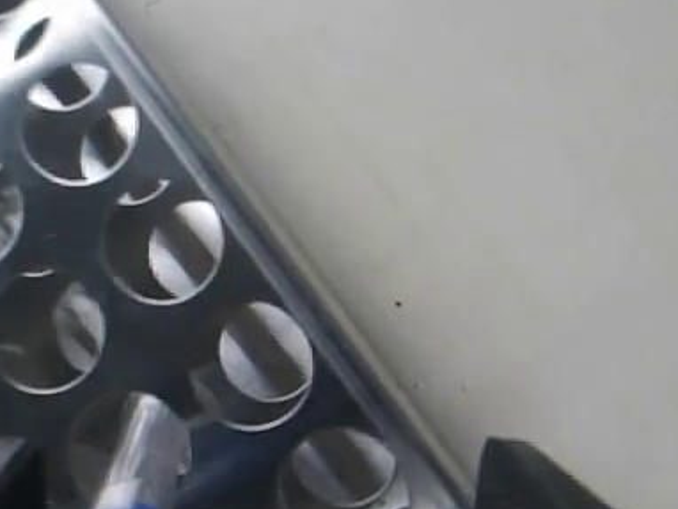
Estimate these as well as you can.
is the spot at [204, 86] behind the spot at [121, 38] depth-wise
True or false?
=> true
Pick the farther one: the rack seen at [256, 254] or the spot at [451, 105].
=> spot at [451, 105]
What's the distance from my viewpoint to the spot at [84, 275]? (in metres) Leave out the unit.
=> 0.149
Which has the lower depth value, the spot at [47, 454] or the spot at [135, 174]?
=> spot at [47, 454]
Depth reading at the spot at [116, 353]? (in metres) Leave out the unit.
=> 0.148
